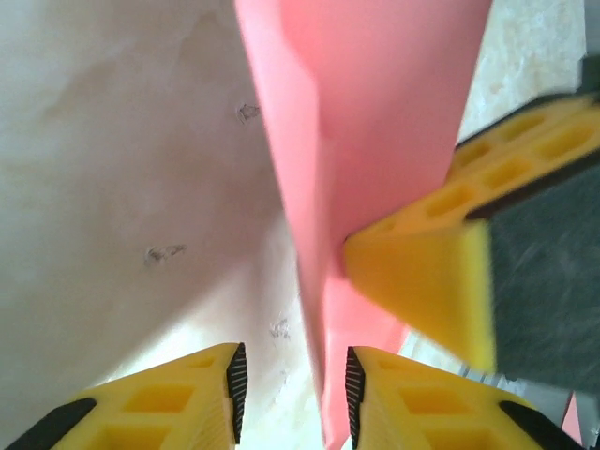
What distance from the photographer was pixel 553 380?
69 millimetres

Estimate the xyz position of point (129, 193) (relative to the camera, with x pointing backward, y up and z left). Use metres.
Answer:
(-0.099, 0.009, 0.044)

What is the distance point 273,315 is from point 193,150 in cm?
6.5

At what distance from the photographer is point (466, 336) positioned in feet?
0.23

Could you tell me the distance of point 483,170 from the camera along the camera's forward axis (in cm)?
8.1

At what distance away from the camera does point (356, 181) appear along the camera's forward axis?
0.09 metres

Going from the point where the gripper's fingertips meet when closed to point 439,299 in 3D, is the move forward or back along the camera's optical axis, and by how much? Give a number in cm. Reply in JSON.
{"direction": "back", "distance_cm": 2.1}

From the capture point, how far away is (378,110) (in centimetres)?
8.9

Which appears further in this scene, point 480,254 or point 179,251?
point 179,251

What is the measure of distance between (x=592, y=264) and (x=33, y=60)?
119 millimetres

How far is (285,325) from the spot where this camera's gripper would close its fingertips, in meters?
0.05

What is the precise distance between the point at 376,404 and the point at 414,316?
2.1cm

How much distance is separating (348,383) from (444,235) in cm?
5.0

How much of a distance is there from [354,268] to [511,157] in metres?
0.04

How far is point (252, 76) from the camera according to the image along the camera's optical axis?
0.12 meters

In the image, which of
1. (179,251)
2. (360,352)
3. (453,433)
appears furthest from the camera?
(179,251)

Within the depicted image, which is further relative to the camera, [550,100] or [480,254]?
[550,100]

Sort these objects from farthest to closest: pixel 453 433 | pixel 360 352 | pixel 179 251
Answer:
1. pixel 179 251
2. pixel 360 352
3. pixel 453 433

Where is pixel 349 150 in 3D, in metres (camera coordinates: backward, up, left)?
(-0.092, 0.019, -0.014)

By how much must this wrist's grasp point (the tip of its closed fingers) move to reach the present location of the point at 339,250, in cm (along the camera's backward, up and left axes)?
(-0.6, 2.8, -1.2)

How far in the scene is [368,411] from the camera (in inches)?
3.00

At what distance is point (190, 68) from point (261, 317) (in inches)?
3.32

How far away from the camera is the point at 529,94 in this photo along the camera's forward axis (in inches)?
11.46

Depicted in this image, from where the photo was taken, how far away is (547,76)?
0.32m

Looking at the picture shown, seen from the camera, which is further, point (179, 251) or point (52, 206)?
point (179, 251)

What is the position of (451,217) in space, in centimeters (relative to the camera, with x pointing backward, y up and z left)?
(-7.3, 0.2, -3.1)

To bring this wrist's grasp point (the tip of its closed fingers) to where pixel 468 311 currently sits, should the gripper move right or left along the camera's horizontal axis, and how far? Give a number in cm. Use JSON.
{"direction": "right", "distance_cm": 3.1}
